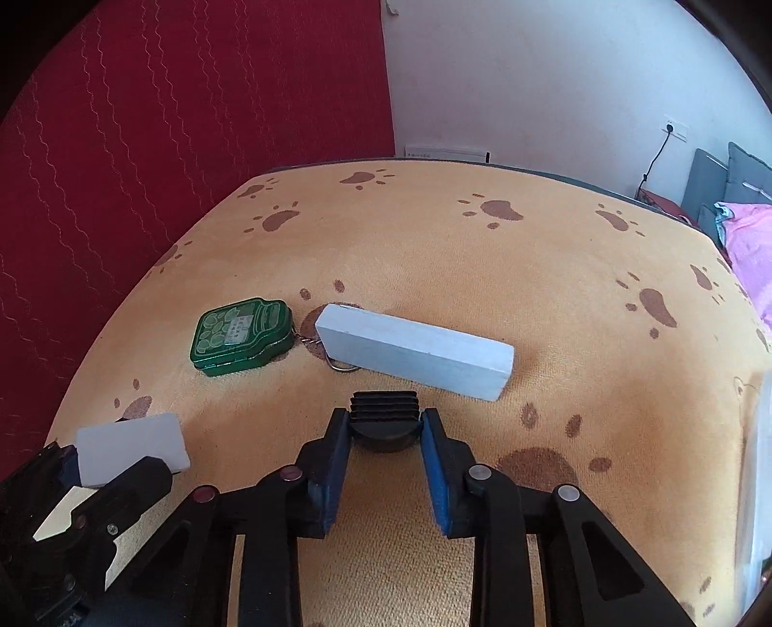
how far away is the paw-print counter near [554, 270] from the green tin near [244, 335]
In metres, please. A rough figure will do.
Answer:
0.21 m
Which is nearer to us in this shot, the green tin or the long grey block?
Answer:
the long grey block
Work out how long the long grey block is. In metres, please. A rough figure will do.
Answer:
0.09 m
The paw-print counter — depth (metres)? A rough figure will do.
Answer:
0.19 m
